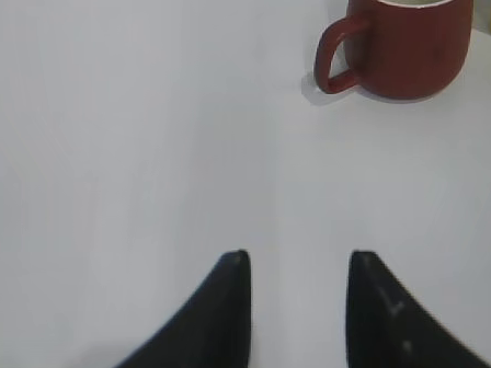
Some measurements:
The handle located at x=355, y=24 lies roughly 26.5 centimetres from the fingertips.
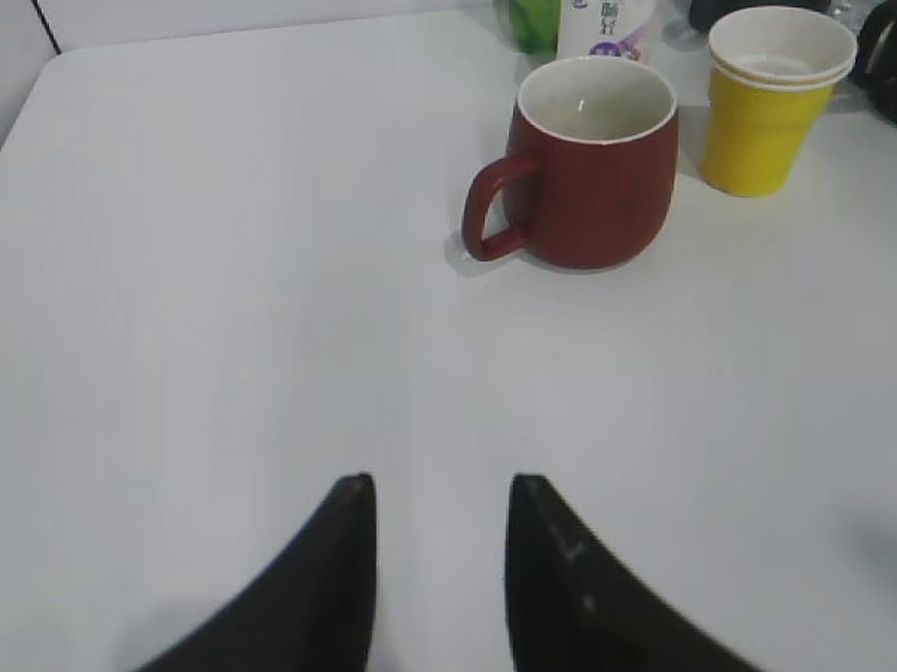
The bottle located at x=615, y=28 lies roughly 39.9 centimetres from the fingertips.
